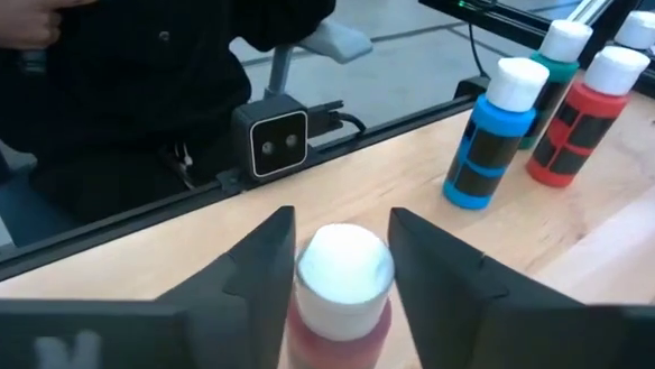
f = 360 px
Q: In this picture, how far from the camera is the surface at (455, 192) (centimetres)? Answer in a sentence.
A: From where the picture was taken, the surface at (455, 192) is about 25.6 cm away.
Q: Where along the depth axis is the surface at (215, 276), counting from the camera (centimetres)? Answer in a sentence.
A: From the viewpoint of this photo, the surface at (215, 276) is 6.4 cm away.
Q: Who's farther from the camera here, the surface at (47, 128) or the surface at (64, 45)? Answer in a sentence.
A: Of the two, the surface at (47, 128) and the surface at (64, 45), the farther is the surface at (47, 128).
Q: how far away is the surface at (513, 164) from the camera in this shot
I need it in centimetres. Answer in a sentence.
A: Relative to the camera, the surface at (513, 164) sits at a depth of 30.2 cm.
